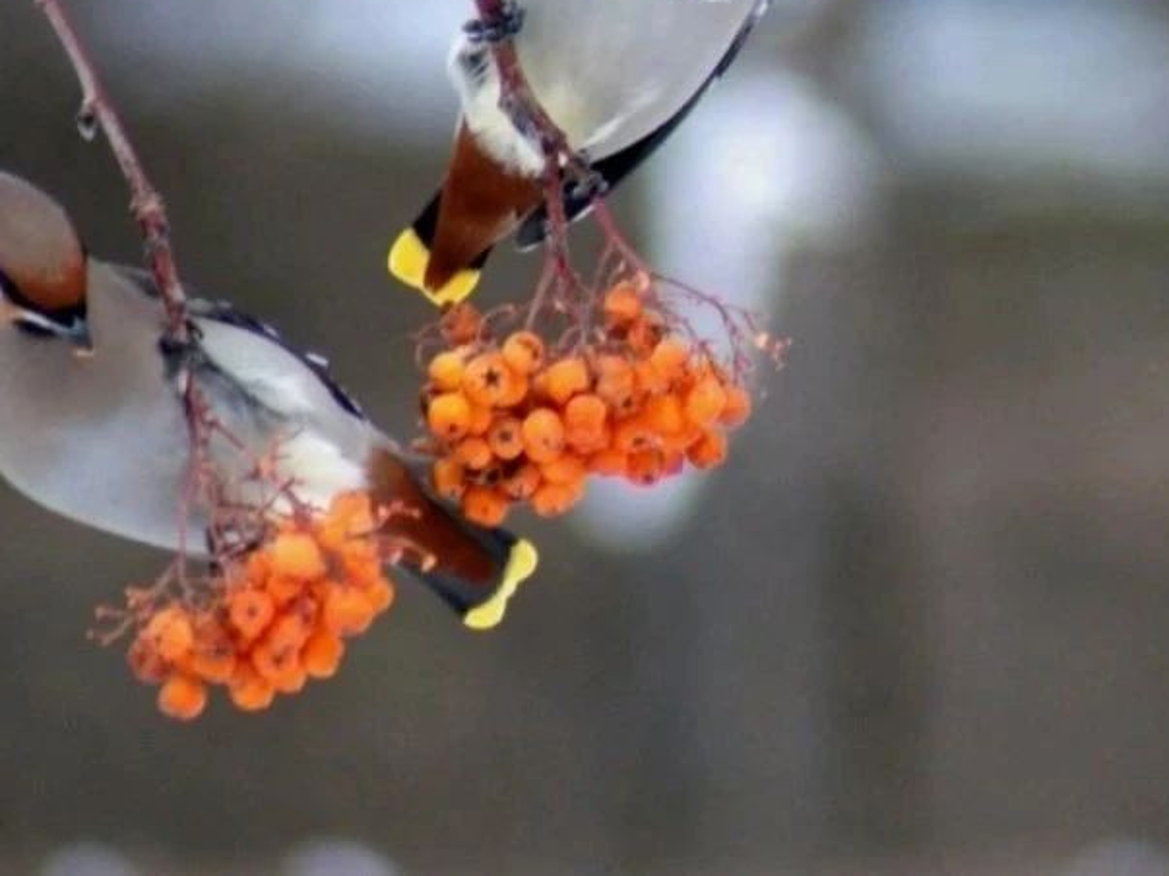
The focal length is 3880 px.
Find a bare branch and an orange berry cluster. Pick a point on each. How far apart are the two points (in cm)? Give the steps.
Bare branch: at (47, 4), depth ≈ 90.8 cm
Orange berry cluster: at (570, 407), depth ≈ 91.0 cm
Gap in the image plane ≈ 15.5 cm
Depth gap = 91.0 − 90.8 = 0.2 cm
Straight-line distance = √(gap in the image plane² + depth gap²) = √(15.5² + 0.2²) = 15.5 cm
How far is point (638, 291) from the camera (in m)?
0.95
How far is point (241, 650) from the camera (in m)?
0.90
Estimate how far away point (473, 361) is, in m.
0.92
